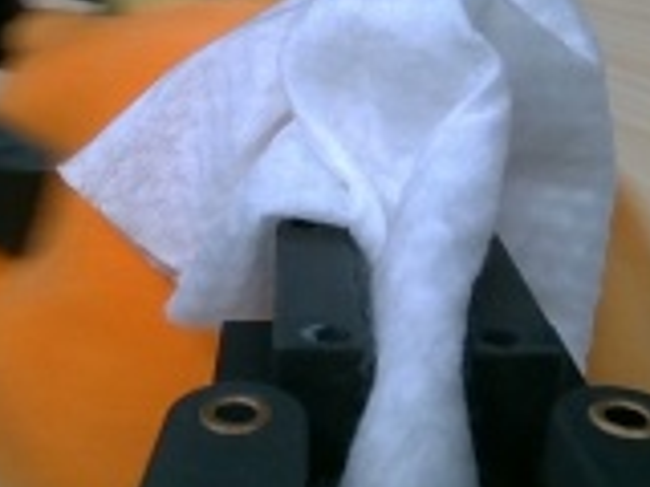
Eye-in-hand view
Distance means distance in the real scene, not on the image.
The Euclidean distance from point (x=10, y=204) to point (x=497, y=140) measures 7 cm.
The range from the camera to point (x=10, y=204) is 13 cm.
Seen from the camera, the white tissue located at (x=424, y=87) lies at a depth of 9 cm.
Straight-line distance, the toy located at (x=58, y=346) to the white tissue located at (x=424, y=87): 6 cm.
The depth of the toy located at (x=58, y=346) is 11 cm.
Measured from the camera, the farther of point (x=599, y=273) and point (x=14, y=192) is point (x=14, y=192).
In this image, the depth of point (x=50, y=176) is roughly 13 cm.
